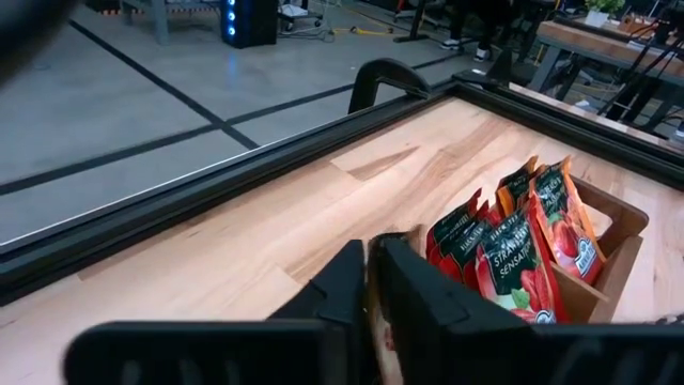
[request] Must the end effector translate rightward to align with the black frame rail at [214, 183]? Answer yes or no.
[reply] No.
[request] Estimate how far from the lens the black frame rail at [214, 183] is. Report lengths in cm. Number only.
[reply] 23.7
